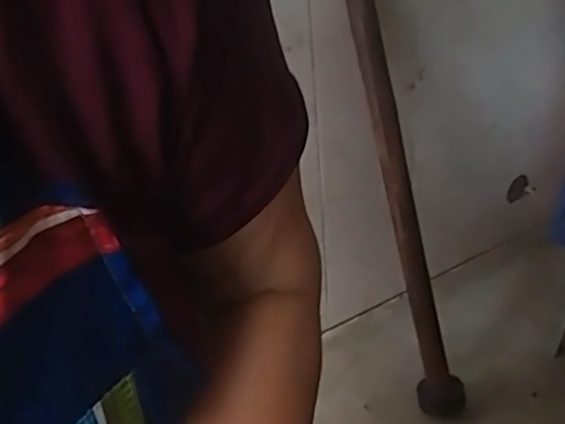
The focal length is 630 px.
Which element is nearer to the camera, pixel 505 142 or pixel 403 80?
pixel 403 80

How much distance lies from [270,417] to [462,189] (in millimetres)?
1167

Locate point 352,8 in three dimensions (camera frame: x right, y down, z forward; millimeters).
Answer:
(106, -307, 940)

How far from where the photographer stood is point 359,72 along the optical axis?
97.7cm

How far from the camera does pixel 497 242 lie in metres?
1.439

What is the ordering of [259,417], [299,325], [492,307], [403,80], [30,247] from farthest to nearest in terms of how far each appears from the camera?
[492,307] → [403,80] → [299,325] → [259,417] → [30,247]

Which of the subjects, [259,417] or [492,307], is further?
[492,307]

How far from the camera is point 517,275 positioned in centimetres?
136.7

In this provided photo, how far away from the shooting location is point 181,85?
0.206 m

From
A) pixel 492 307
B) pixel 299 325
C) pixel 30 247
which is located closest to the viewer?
pixel 30 247

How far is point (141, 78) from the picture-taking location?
0.634 feet

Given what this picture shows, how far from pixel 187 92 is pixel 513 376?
1.115 meters

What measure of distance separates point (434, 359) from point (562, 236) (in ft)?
1.014

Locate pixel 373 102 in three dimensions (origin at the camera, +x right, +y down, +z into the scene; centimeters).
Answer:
(14.3, -17.1, 98.0)

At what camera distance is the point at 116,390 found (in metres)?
0.211

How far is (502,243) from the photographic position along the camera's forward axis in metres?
1.436

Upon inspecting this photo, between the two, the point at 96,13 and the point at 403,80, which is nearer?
the point at 96,13

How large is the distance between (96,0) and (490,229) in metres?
1.375

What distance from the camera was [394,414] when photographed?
1140 mm

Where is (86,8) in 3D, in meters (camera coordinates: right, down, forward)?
(-0.055, -0.057, 0.174)

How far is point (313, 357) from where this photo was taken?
0.344 m

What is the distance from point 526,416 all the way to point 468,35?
2.562ft

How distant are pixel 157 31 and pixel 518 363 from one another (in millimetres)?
1147
